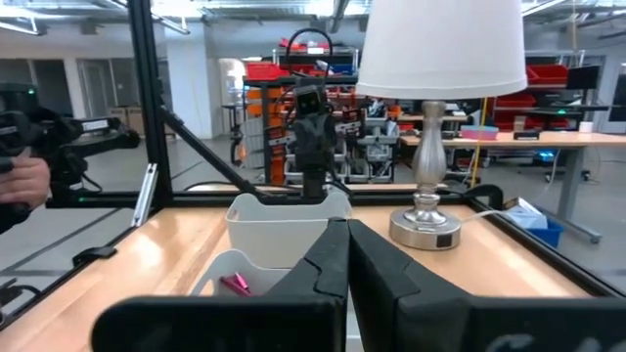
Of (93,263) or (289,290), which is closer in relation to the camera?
(289,290)

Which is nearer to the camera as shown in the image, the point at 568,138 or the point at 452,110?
the point at 568,138

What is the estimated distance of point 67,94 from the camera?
4.718 metres

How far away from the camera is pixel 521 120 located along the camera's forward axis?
2.556m

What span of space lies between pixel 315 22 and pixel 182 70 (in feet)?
7.280

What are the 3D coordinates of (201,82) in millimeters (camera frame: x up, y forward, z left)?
(1495, 4967, 1784)

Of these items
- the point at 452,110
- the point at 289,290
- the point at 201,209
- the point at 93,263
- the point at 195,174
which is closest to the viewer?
the point at 289,290

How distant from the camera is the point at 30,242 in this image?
2389mm

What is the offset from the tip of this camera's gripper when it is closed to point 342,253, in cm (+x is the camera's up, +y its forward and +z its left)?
(0.0, -3.2, 0.4)

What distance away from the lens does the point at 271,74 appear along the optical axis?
8.698ft

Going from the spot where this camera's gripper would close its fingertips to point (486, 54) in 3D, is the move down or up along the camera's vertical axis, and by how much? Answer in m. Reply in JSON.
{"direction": "up", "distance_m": 0.176}

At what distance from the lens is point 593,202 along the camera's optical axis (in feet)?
9.950

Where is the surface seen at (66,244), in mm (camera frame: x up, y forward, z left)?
(-509, 2360, 1872)

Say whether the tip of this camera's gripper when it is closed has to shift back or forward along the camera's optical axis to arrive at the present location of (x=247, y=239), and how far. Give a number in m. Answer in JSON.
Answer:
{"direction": "forward", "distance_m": 0.356}

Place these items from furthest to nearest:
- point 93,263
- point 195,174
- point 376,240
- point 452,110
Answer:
point 195,174, point 452,110, point 93,263, point 376,240

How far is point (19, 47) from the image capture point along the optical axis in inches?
176.51

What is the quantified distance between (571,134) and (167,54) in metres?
5.209

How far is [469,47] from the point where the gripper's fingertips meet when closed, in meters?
0.394

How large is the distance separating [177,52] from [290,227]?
5296 millimetres

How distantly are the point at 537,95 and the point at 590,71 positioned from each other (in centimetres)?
46.6

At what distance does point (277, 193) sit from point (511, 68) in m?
0.554

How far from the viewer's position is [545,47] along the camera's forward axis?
4444 mm

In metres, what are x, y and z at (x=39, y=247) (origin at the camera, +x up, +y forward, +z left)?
(-0.519, 2.306, 2.024)

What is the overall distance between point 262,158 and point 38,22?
4416mm

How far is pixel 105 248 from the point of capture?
532 mm

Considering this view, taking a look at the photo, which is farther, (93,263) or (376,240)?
(93,263)

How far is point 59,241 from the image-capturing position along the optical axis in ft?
7.893
